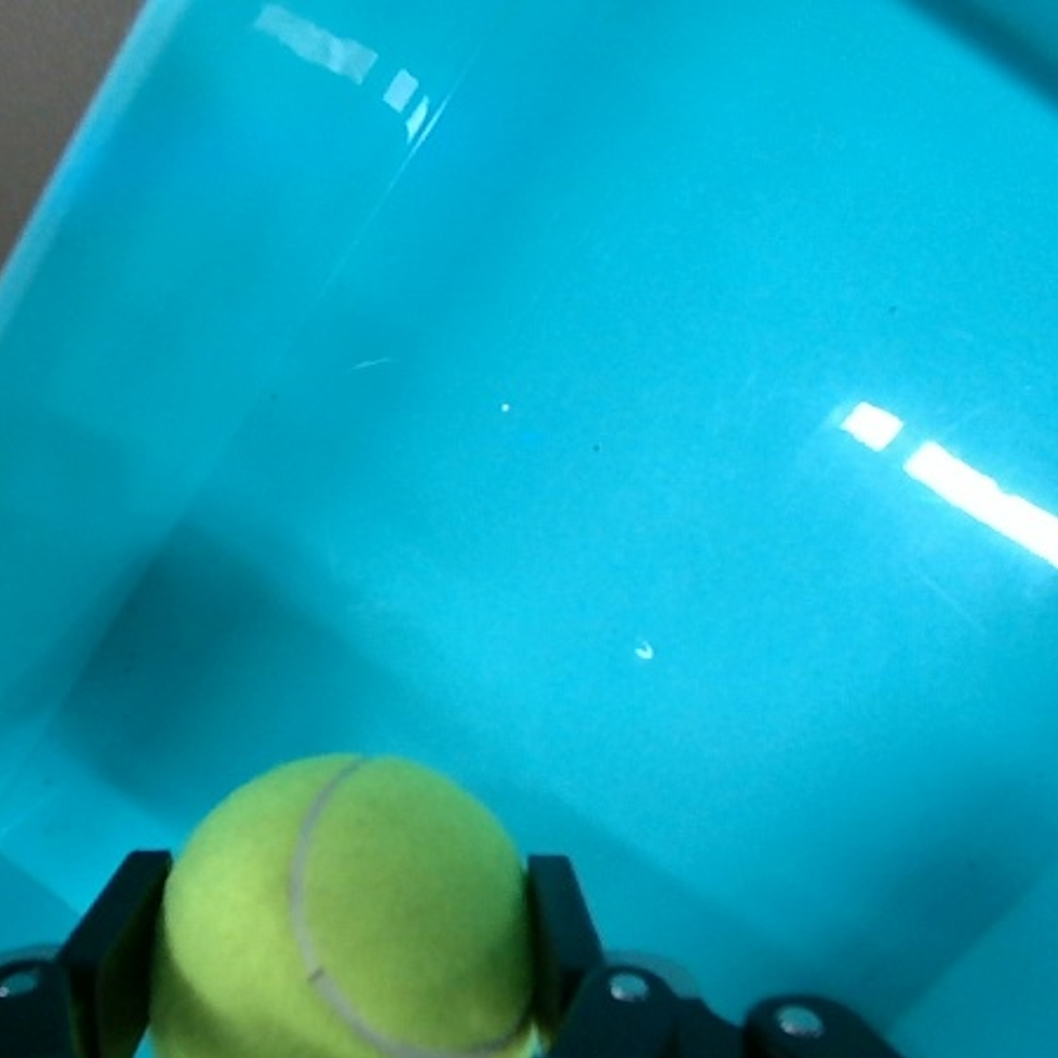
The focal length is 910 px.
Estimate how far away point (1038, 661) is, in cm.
20.5
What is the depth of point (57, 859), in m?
0.248
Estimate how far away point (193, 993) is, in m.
0.123
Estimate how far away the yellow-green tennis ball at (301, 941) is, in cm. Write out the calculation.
Physical size: about 5.4 cm
Opposite edges: (158, 941), (530, 941)
Size in the image = 530 - 158 = 372 px
Depth = focal length * physical size / size in the image = 910 * 5.4 / 372 = 13.2 cm
